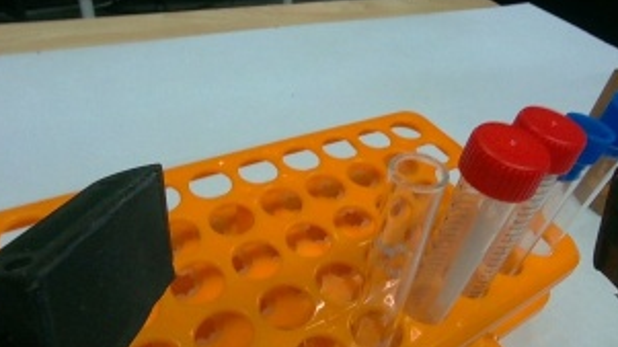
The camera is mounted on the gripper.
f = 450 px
* **straight-line distance the red cap located at <506, 157> to the orange rack located at <243, 345>:** 10.0 cm
* **the red cap located at <506, 157> - width:** 2.0 cm
* **the orange rack/the red cap located at <506, 157> farther from lens:** The orange rack
